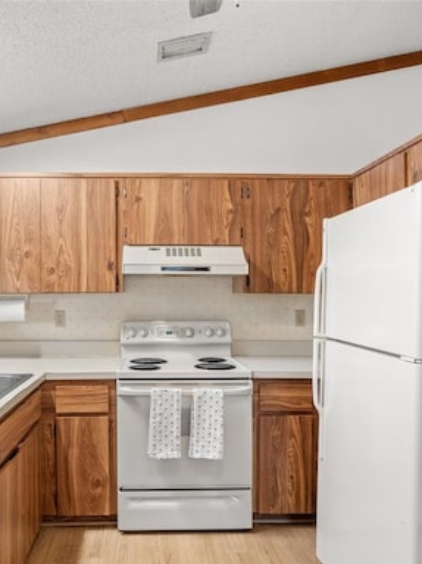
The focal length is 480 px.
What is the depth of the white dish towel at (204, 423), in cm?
260.9
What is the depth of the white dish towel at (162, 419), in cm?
260.4
